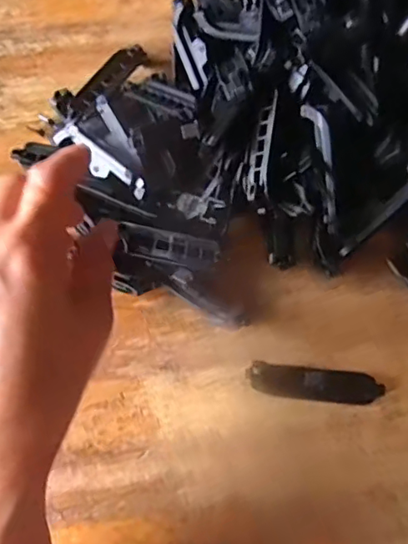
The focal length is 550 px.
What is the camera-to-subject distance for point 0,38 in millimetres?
406

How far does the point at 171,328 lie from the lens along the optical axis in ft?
1.059

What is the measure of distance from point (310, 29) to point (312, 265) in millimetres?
139

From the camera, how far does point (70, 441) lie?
11.83 inches

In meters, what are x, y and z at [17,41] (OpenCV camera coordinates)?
(-0.134, -0.167, 0.405)

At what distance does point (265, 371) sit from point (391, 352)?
7.8 cm

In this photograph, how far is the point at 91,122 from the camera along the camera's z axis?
359 millimetres

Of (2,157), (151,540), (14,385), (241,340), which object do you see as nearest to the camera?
(14,385)

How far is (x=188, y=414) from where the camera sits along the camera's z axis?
30.6 centimetres

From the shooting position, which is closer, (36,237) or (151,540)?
(36,237)

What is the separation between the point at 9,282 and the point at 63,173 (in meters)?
0.057

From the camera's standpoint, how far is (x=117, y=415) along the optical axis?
11.98 inches

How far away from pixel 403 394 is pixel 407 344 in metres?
0.030

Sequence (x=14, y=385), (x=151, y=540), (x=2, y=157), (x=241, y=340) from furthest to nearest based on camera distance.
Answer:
(x=2, y=157), (x=241, y=340), (x=151, y=540), (x=14, y=385)

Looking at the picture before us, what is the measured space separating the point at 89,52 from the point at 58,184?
0.702ft

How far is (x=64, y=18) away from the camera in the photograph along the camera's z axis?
16.23 inches

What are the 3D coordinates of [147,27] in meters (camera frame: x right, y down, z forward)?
(-0.041, -0.180, 0.406)

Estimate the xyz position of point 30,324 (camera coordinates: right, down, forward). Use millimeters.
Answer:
(-62, 19, 202)

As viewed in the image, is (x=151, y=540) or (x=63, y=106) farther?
(x=63, y=106)

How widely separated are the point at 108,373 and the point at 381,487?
0.161 meters

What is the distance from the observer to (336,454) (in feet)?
0.973

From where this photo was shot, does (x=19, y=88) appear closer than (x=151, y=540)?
No

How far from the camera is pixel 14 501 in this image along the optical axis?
0.654 ft
